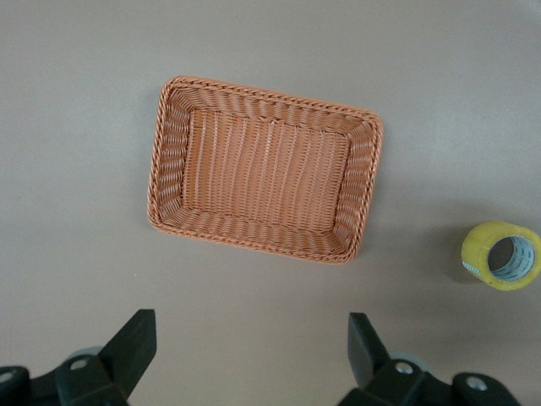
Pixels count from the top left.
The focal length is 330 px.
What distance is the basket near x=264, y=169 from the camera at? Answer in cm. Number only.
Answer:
56.8
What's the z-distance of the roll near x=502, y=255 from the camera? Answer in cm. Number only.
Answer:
59.0
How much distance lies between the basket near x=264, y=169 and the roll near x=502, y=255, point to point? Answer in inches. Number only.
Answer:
18.1
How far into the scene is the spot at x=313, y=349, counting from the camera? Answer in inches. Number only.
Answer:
24.5
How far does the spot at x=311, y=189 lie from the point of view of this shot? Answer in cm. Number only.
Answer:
57.2
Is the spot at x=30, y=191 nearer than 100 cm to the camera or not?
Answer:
Yes.
